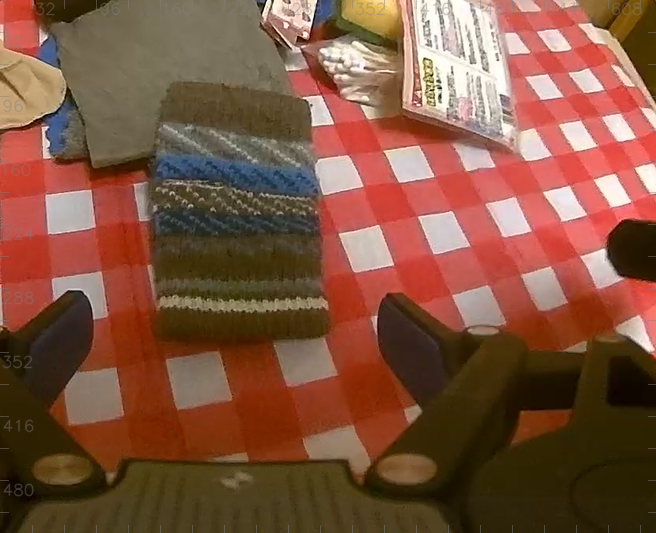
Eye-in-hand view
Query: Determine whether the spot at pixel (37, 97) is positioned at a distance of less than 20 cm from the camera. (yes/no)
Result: no
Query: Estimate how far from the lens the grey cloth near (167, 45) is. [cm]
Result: 35.0 cm
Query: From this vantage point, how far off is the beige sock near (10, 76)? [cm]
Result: 31.5 cm
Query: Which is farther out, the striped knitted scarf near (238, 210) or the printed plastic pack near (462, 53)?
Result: the printed plastic pack
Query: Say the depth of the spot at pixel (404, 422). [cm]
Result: 30.4 cm
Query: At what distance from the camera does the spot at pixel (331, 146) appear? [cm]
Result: 38.5 cm
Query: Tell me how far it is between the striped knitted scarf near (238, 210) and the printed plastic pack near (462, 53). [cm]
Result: 21.6 cm
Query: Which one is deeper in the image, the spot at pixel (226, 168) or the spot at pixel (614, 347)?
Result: the spot at pixel (226, 168)
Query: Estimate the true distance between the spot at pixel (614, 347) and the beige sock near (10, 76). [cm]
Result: 35.7 cm
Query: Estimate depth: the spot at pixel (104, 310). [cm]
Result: 29.4 cm
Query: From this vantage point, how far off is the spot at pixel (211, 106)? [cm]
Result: 31.4 cm
